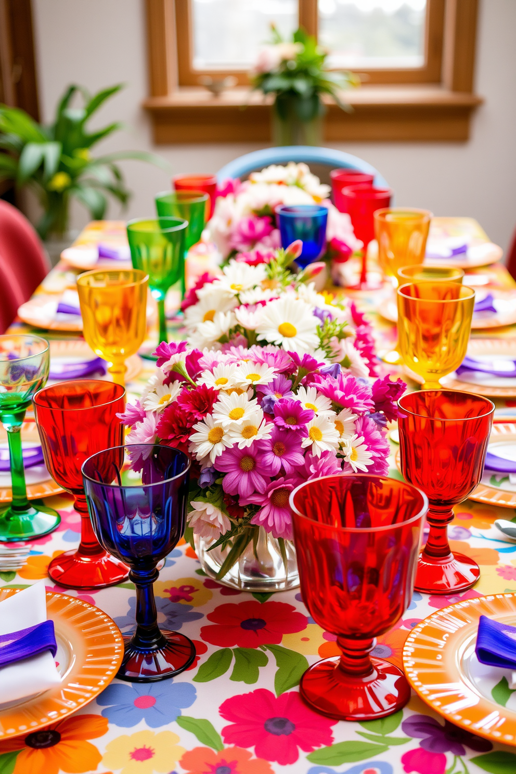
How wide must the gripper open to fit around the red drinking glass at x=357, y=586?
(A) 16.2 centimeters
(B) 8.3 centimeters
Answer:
(B) 8.3 centimeters
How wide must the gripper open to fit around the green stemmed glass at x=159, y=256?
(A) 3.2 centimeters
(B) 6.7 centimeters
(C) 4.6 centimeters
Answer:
(B) 6.7 centimeters
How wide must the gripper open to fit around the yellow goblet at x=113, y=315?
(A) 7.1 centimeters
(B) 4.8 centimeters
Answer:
(A) 7.1 centimeters
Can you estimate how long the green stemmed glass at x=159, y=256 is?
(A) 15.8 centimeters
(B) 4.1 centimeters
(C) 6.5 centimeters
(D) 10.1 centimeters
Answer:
(A) 15.8 centimeters
